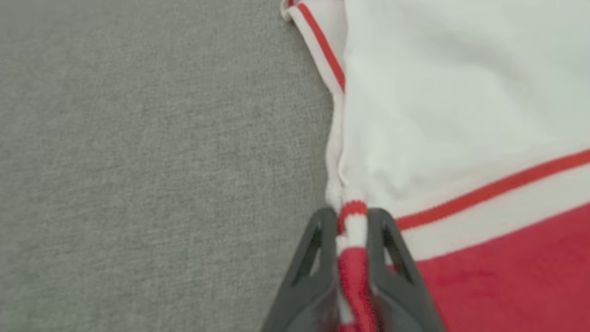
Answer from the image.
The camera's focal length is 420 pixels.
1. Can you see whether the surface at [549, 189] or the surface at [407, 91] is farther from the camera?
surface at [407, 91]
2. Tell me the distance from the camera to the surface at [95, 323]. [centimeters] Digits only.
11
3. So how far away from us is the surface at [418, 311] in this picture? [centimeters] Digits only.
7
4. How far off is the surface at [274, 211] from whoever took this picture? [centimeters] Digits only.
12
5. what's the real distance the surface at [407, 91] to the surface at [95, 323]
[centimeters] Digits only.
11
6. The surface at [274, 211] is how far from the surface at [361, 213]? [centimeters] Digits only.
3
